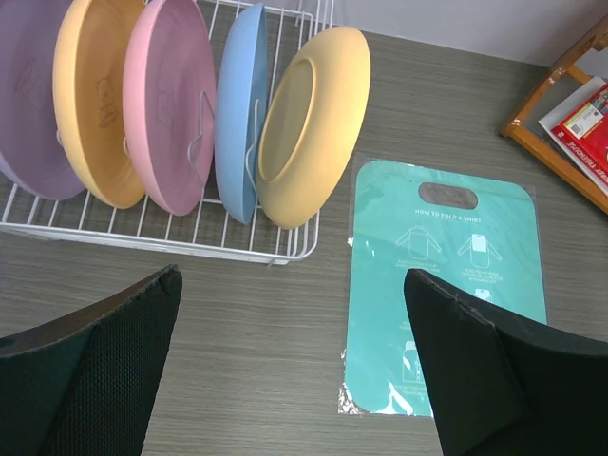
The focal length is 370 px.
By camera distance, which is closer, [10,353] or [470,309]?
[10,353]

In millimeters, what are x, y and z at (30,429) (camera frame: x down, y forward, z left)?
(35, 66, 49)

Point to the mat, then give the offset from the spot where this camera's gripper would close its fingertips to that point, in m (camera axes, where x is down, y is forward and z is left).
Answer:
(446, 247), offset (0.004, 0.315, -0.181)

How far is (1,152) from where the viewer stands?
270mm

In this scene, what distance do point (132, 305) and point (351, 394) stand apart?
0.34m

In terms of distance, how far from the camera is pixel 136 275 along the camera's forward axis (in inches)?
15.74

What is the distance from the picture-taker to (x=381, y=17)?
21.05 inches

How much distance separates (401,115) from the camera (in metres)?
0.52

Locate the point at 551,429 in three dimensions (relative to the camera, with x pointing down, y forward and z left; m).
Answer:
(0.037, 0.068, -0.046)

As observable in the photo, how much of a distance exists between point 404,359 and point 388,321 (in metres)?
0.04

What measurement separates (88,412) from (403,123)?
505 millimetres

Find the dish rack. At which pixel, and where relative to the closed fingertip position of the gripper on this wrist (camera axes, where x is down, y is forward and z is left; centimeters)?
(152, 228), offset (-2.0, 26.8, 16.8)

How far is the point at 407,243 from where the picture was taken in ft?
1.50

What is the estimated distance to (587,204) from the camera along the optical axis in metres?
0.52

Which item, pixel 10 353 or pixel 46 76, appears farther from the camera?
pixel 46 76

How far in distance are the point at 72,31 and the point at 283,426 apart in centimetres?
38.5

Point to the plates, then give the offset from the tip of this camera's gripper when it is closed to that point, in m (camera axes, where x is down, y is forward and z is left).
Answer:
[180,114], offset (-0.125, 0.194, 0.111)

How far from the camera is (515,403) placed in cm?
7.5

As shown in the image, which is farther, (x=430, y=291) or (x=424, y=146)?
(x=424, y=146)

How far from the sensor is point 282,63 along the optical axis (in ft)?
1.69

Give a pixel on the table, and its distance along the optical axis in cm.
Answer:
[256, 323], 40.4 cm
